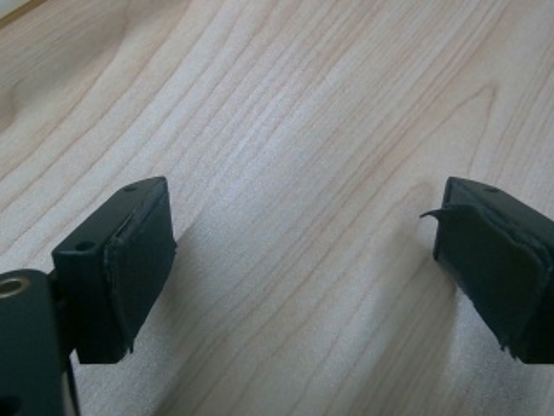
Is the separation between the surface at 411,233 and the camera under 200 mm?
Yes
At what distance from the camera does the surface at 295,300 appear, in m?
0.098 m or so.
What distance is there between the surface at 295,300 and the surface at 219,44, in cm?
It comes to 9.7 cm.
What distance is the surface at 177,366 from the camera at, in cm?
The surface at 177,366 sits about 9.1 cm away.
